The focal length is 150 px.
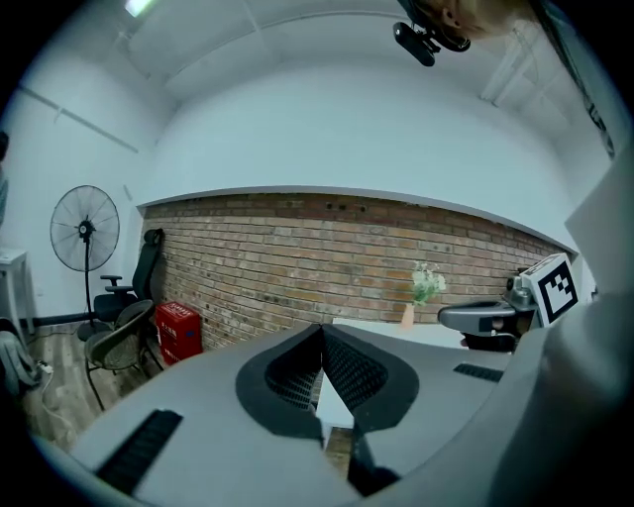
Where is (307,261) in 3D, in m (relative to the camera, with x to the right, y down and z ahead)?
(-0.057, 0.054, 0.832)

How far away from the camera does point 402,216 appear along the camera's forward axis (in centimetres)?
77.0

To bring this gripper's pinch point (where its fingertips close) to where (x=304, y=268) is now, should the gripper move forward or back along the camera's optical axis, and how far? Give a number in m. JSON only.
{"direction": "forward", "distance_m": 0.721}

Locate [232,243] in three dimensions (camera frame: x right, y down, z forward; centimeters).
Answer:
(-57.3, -6.2, 92.4)

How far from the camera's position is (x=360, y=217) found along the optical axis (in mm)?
808

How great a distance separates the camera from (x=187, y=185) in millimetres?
887

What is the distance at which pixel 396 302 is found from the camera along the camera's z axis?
2.413ft

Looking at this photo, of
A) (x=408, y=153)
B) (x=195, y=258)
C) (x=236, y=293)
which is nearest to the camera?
(x=408, y=153)

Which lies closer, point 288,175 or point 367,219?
point 288,175

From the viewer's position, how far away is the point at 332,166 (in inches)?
27.82

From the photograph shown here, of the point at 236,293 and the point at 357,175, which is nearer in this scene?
the point at 357,175

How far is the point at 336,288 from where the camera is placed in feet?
2.604

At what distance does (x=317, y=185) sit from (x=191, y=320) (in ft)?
4.093

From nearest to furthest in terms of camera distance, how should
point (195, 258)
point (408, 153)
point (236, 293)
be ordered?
point (408, 153) → point (236, 293) → point (195, 258)

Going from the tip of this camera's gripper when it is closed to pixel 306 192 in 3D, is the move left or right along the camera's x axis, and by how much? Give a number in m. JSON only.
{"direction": "left", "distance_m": 0.071}

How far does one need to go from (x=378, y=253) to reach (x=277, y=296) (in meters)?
0.620

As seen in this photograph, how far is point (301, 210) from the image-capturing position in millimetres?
865

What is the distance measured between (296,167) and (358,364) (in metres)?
0.858

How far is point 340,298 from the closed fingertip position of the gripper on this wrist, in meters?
0.712

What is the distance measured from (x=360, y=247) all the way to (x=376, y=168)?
41.8 centimetres

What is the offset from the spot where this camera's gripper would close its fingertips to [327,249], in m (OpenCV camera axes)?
(0.045, -0.072, 0.711)

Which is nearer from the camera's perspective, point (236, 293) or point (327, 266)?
point (327, 266)

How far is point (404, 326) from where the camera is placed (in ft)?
2.133

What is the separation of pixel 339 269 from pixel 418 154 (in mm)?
773

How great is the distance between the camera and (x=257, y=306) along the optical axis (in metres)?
0.857

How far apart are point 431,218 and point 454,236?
0.184m

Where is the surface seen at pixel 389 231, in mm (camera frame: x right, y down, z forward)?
(397, -117, 776)
